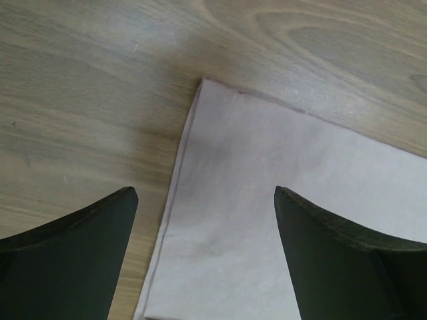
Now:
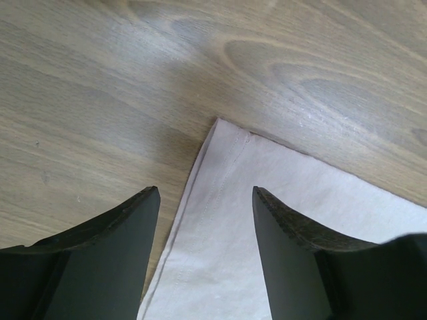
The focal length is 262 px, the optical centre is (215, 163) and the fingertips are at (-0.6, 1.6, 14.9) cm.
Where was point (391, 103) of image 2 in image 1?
[386, 47]
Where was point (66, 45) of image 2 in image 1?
[29, 10]
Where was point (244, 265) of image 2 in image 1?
[245, 234]
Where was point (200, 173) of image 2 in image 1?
[190, 140]
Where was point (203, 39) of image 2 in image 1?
out of view
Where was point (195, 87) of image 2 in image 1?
[176, 46]
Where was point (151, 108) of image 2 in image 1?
[130, 74]
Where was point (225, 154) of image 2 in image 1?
[214, 117]
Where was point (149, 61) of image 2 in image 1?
[122, 21]
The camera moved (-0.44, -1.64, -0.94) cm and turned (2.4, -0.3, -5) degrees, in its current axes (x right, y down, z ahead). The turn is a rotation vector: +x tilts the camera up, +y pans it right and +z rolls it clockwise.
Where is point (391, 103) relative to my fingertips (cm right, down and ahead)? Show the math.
In image 1: (386, 47)
Lens distortion: small
Without the rotation = (386, 47) rotated by (-2.4, 0.3, 5) degrees = (394, 75)
Shift in y = 75 − 103 = -28 px
Pixels from centre = 75 − 163 = -88 px
Depth = (focal length × move down − pixels from centre × move ahead) / shift = (262 × (-1.64) − (-88) × (-0.94)) / (-28) = (-429.68 − 82.72) / (-28) = -512.4 / (-28) = 18.3 cm
Right of the camera ≈ 12.5 cm
Down from the camera ≈ -4.3 cm
Offset = (right, down, depth) − fingertips = (12.5, -4.3, 18.3) − (-0.6, 1.6, 14.9) = (13.1, -5.9, 3.4) cm
If I closed now, would that point be between the fingertips? no
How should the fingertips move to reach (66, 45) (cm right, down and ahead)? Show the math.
In image 1: (29, 10)
Lens distortion: small
Without the rotation = (29, 10) rotated by (-2.4, 0.3, 5) degrees = (49, 10)
Shift in y = 10 − 45 = -35 px
Pixels from centre = 10 − 163 = -153 px
Depth = (focal length × move down − pixels from centre × move ahead) / shift = (262 × (-1.64) − (-153) × (-0.94)) / (-35) = (-429.68 − 143.82) / (-35) = -573.5 / (-35) = 16.4 cm
Right of the camera ≈ -9.5 cm
Down from the camera ≈ -7.5 cm
Offset = (right, down, depth) − fingertips = (-9.5, -7.5, 16.4) − (-0.6, 1.6, 14.9) = (-8.9, -9.1, 1.5) cm
If I closed now, would that point be between the fingertips? no
